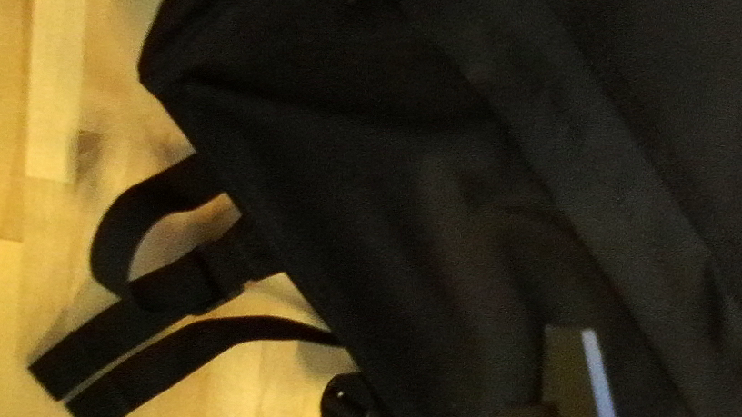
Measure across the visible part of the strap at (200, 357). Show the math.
Actual size: about 13.8 cm
Edge pixels: (67, 407), (298, 322)
Size in pixels = sqrt((298 - 67)^2 + (407 - 322)^2) = 246 px
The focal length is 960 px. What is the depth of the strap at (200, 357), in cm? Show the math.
Distance = focal length * actual size / size in pixels = 960 * 13.8 / 246 = 53.9 cm
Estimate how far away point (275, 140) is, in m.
0.413
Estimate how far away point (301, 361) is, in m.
0.533
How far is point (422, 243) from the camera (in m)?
0.412
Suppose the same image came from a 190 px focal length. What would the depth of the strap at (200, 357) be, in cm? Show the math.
Distance = focal length * actual size / size in pixels = 190 * 13.8 / 246 = 10.7 cm
